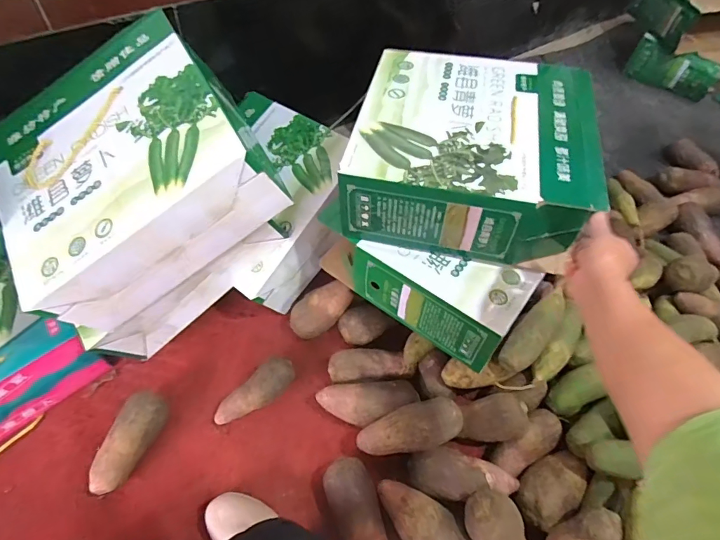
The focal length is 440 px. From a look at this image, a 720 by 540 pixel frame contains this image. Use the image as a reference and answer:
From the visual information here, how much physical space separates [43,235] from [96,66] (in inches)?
10.86

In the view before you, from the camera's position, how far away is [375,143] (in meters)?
0.646

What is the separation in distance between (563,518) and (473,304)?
36.3 cm

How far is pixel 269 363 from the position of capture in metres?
0.769

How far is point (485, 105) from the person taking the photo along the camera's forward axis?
698 millimetres

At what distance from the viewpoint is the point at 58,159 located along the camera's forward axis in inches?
24.76

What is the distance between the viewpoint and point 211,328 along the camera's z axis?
882mm

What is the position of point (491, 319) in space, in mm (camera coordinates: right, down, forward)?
(186, 71, 620)

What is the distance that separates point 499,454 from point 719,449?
1.779ft

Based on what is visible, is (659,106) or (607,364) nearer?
(607,364)

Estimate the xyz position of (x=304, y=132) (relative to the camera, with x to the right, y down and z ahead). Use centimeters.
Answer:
(-11.2, -27.6, 88.1)

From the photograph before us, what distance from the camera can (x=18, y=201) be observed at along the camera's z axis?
24.29 inches

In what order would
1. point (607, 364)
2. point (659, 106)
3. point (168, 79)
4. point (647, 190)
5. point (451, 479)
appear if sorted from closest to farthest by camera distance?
point (607, 364) → point (168, 79) → point (451, 479) → point (647, 190) → point (659, 106)

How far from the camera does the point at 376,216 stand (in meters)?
0.656

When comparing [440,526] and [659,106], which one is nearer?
[440,526]

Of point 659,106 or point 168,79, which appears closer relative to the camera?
point 168,79

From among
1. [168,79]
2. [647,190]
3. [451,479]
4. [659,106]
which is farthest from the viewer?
[659,106]

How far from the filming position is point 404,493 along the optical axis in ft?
2.226

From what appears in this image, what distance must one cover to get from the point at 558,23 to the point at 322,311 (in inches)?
60.15

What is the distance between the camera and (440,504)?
67.8 centimetres

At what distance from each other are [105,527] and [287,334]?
0.426 meters

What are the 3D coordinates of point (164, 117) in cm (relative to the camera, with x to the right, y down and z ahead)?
(-26.3, -20.5, 59.2)

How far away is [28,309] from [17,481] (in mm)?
341
